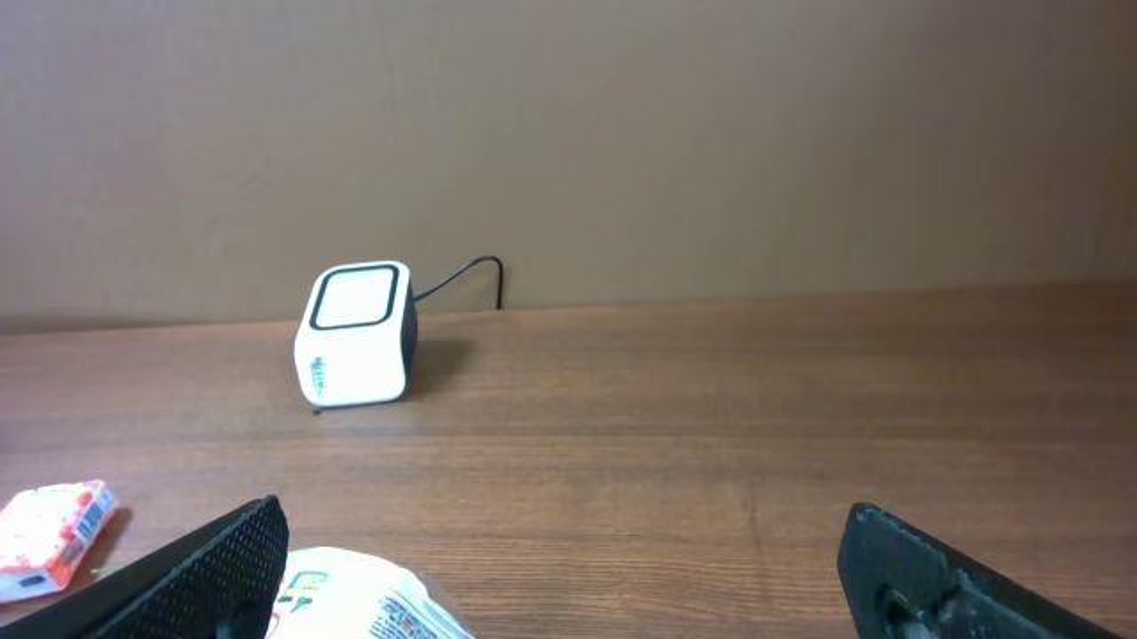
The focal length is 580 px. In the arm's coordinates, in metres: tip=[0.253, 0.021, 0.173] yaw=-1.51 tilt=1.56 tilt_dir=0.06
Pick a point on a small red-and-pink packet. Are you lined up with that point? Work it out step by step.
Small red-and-pink packet: at (57, 515)
Where the gripper would land if it went straight down: below the image
Offset right in the image ≈ -0.330 m
Offset up in the image ≈ 0.197 m
Image right, in the arm's axes = (cos(yaw), sin(yaw)) = (cos(-1.51), sin(-1.51)) = (0.061, -0.998)
Image up, in the arm's axes = (-sin(yaw), cos(yaw)) = (0.998, 0.061)
Move = offset right · image right + offset up · image up = -0.330 · (0.061, -0.998) + 0.197 · (0.998, 0.061) = (0.176, 0.341) m
Target = tip + move = (0.253, 0.021) + (0.176, 0.341) = (0.429, 0.362) m
Distance to move = √(0.176² + 0.341²) = 0.384 m
Lined up (within 0.02 m)? 0.384 ≥ 0.02, so no
